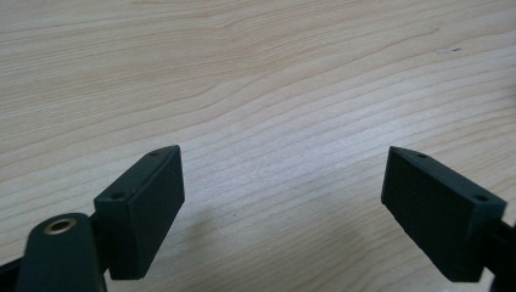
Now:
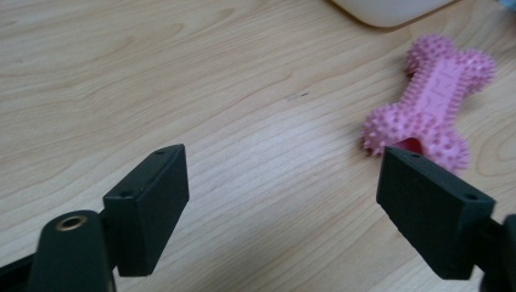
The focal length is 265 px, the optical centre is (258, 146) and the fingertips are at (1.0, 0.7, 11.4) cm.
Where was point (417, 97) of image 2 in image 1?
out of view
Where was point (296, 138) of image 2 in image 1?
[452, 92]
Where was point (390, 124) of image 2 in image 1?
out of view
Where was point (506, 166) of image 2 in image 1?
out of view
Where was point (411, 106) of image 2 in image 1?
out of view
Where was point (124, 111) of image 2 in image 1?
[263, 44]
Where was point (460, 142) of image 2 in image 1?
out of view
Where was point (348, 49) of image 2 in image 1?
[503, 8]
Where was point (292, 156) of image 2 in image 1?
[448, 109]
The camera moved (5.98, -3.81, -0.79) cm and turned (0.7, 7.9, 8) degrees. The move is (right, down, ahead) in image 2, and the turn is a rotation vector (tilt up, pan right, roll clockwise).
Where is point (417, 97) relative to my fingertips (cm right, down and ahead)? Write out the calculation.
Match in image 1: out of view, so can't triangulate
Depth by eye ≈ 16.1 cm
Right of the camera = (x - centre x) * depth / focal length = (417 - 258) * 16.1 / 265 = 9.7 cm
Down from the camera = (y - centre y) * depth / focal length = (97 - 146) * 16.1 / 265 = -3.0 cm
Offset = (right, down, depth) - fingertips = (9.7, -3.0, 16.1) - (1.0, 0.7, 11.4) = (8.7, -3.7, 4.7) cm
Between the fingers? no
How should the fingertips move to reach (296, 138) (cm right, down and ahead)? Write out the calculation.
Match in image 1: (452, 92)
Lens distortion: small
Without the rotation = (452, 92) rotated by (-0.7, -7.9, -8) degrees = (392, 78)
Disparity in x = 392 - 296 = 96 px
Pixels from centre = 392 - 258 = 134 px
Depth = (focal length * move right - pixels from centre * move ahead) / disparity = (265 * 5.98 - 134 * (-0.79)) / 96 = (1584.7 - (-105.86)) / 96 = 1690.56 / 96 = 17.6 cm
Right of the camera = (x - centre x) * depth / focal length = (296 - 258) * 17.6 / 265 = 2.5 cm
Down from the camera = (y - centre y) * depth / focal length = (138 - 146) * 17.6 / 265 = -0.5 cm
Offset = (right, down, depth) - fingertips = (2.5, -0.5, 17.6) - (1.0, 0.7, 11.4) = (1.5, -1.2, 6.2) cm
Between the fingers? no
